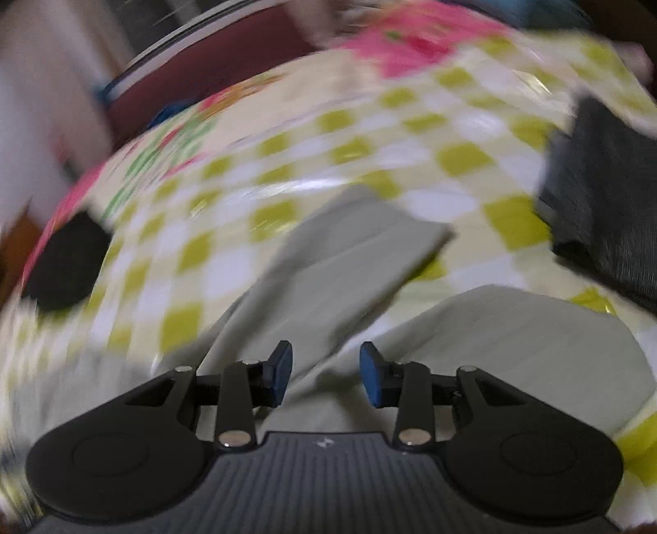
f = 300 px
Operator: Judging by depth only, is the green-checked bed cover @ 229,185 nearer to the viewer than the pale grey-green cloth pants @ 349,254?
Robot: No
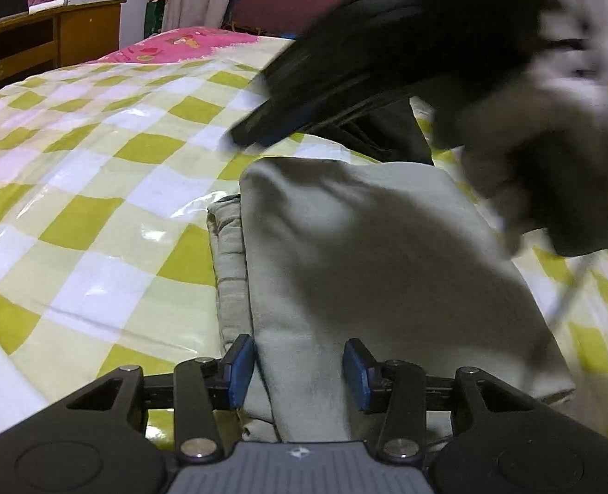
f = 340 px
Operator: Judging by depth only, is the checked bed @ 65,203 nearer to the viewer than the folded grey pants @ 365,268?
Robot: No
